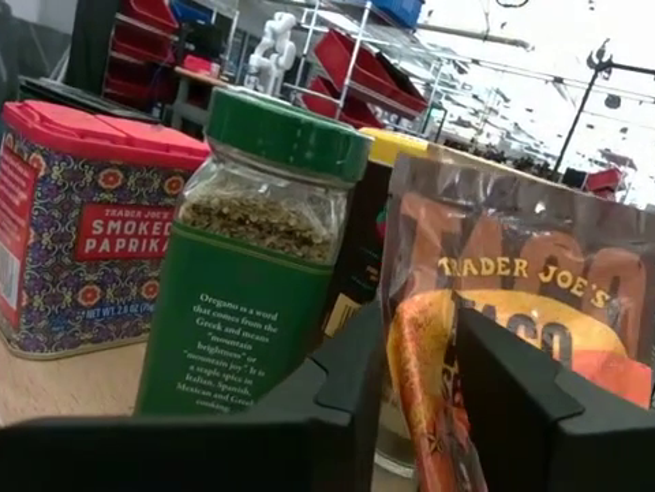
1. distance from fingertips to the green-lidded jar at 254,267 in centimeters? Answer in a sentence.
The straight-line distance between the gripper tips and the green-lidded jar at 254,267 is 4.4 centimetres.
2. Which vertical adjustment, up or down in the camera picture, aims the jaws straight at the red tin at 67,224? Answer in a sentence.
In this camera frame, the fingers aim at the red tin at 67,224 once they move up.
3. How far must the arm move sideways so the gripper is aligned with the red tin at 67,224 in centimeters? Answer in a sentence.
The left/right displacement of the red tin at 67,224 relative to the tool tip is 11.4 centimetres to the left.
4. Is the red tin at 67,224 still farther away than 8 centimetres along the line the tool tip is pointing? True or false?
False
